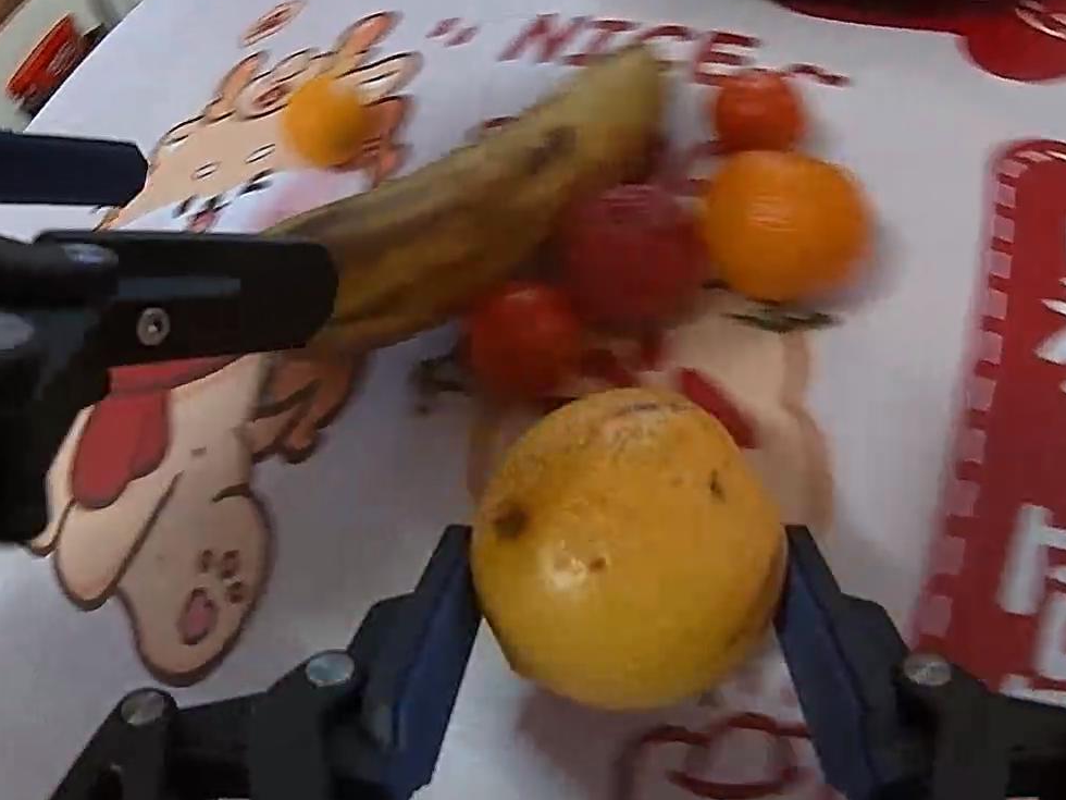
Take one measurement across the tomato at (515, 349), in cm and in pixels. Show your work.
Real span ~ 2.7 cm
Opposite edges: (475, 377), (573, 312)
Apparent span = sqrt((573 - 475)**2 + (377 - 312)**2) = 118 px
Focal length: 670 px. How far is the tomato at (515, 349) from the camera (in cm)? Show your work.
Depth = focal length * real span / apparent span = 670 * 2.7 / 118 = 15.3 cm
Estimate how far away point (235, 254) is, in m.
0.082
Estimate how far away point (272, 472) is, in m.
0.161
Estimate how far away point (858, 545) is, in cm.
13.1
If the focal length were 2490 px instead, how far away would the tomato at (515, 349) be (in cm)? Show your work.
Depth = focal length * real span / apparent span = 2490 * 2.7 / 118 = 57.0 cm
